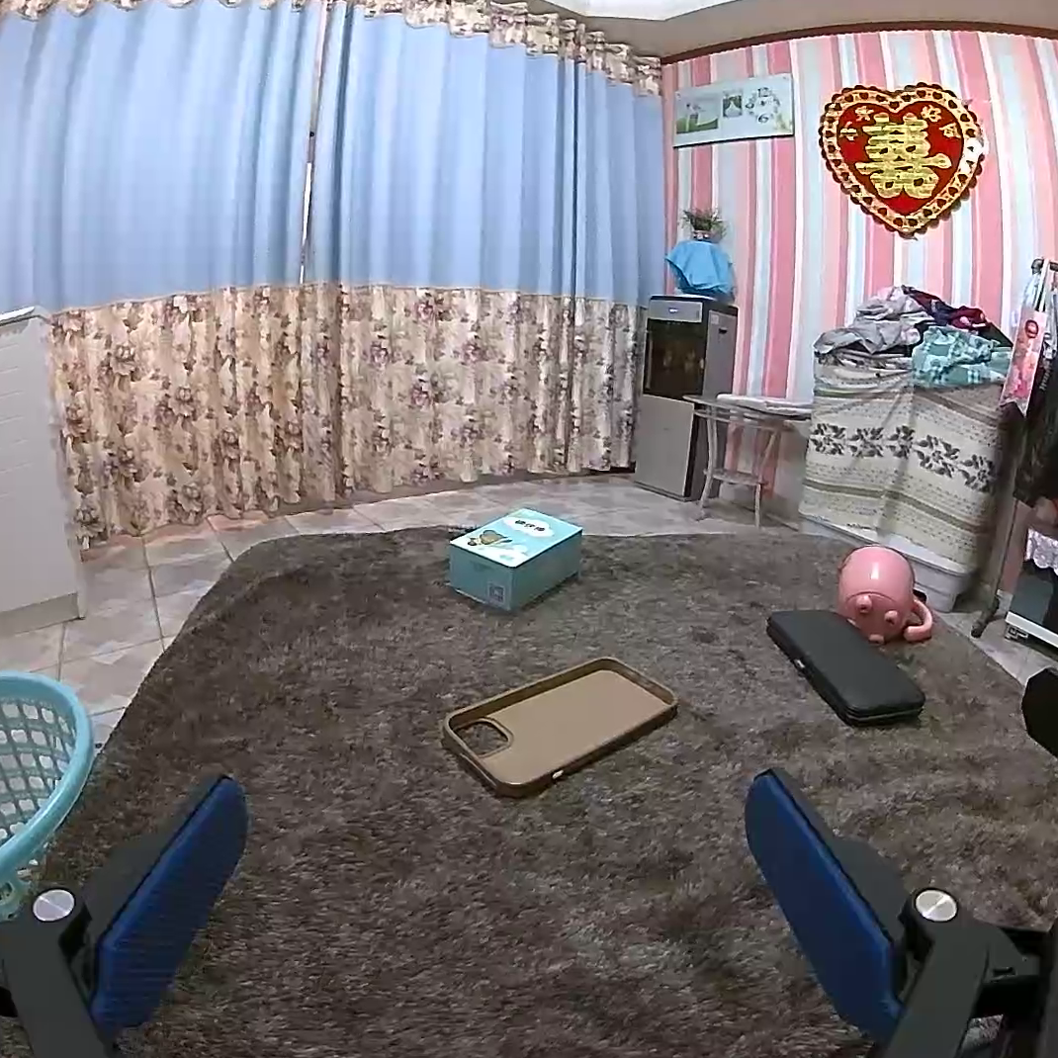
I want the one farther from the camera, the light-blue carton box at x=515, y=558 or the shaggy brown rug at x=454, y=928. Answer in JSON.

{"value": "light-blue carton box"}

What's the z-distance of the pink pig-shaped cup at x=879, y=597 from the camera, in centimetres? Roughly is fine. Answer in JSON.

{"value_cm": 46}

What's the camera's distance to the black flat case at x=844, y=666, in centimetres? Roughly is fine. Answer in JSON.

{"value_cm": 41}

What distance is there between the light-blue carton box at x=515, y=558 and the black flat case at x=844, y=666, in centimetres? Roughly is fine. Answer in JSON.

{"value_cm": 28}

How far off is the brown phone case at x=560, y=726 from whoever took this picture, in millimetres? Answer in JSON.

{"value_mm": 375}

